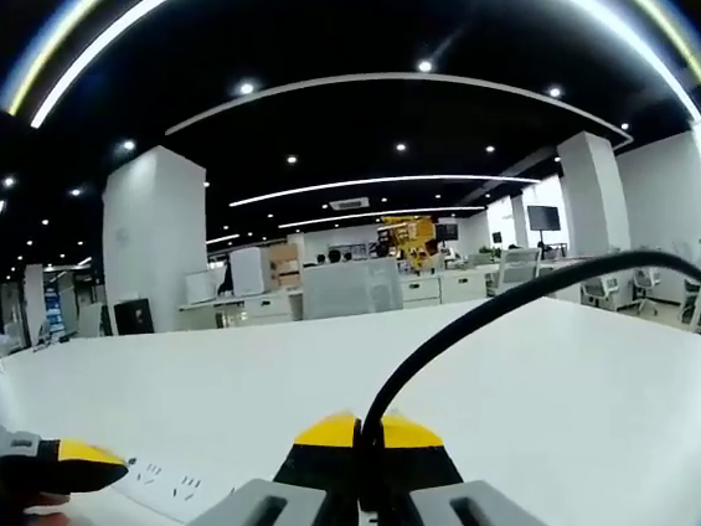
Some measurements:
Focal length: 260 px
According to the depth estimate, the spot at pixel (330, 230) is five hundred thirty centimetres from the camera.
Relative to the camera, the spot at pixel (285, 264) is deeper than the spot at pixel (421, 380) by two hundred fifty-four centimetres.
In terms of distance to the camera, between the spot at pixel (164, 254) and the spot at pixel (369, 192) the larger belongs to the spot at pixel (369, 192).
